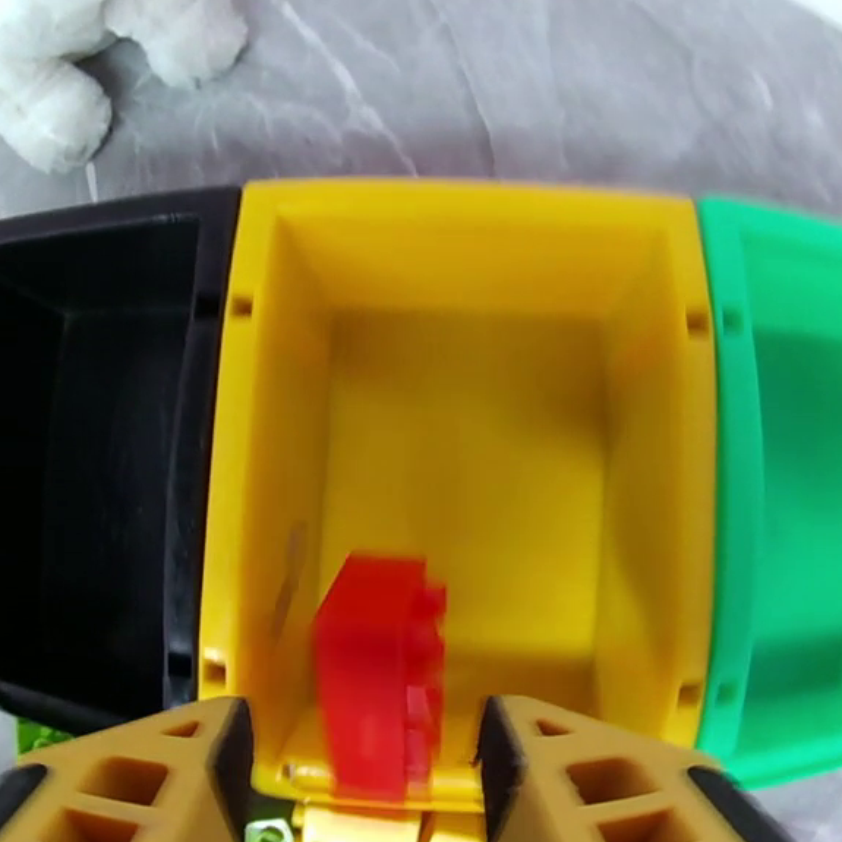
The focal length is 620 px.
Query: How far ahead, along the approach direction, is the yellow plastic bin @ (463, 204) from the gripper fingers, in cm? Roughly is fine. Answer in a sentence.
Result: Projected onto the approach axis, the distance from the fingertips to the yellow plastic bin @ (463, 204) comes to 10 cm.
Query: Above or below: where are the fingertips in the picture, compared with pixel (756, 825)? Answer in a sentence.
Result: In the picture, the fingertips are above pixel (756, 825).
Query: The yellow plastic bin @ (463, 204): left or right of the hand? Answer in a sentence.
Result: To line up with the yellow plastic bin @ (463, 204), the gripper must shift right.
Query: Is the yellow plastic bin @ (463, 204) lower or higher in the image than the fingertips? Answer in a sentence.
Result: In the image, the yellow plastic bin @ (463, 204) appears higher than the fingertips.
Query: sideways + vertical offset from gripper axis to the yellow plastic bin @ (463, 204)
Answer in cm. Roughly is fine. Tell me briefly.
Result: Move 2 cm to the right and 6 cm up.
